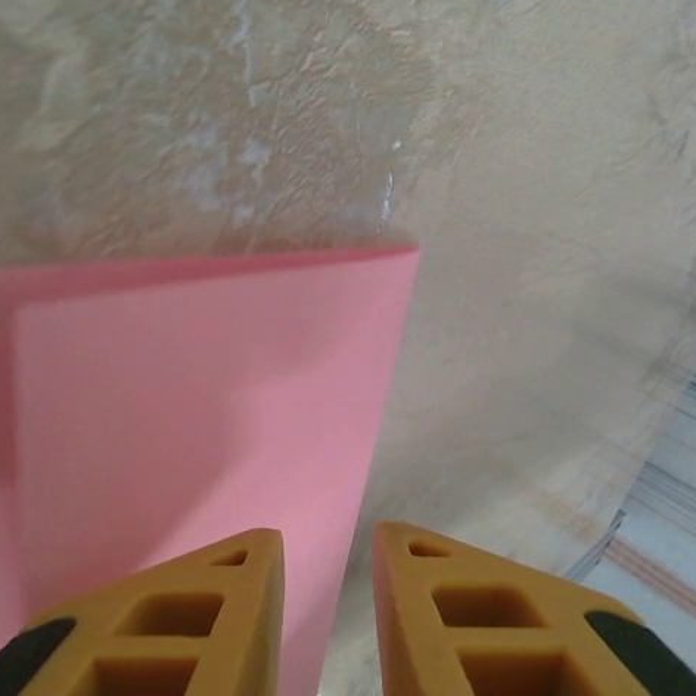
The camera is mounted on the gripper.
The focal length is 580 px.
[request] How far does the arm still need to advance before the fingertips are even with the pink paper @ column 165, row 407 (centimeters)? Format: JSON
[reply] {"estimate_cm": 1.6}
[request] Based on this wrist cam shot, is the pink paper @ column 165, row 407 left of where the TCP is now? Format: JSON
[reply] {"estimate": true}
